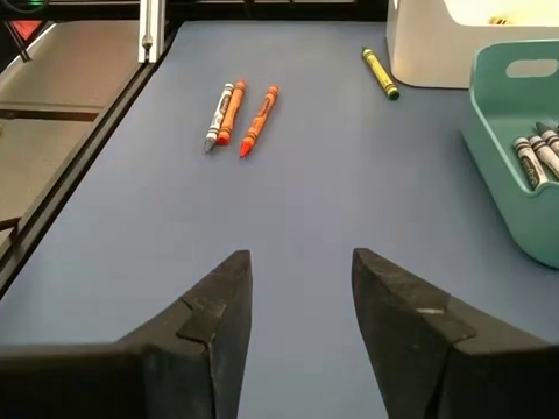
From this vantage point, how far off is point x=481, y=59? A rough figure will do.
26 centimetres.
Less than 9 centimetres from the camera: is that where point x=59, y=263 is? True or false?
False.
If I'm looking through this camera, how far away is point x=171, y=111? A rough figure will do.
33 centimetres.
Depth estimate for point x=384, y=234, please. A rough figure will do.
23 centimetres.
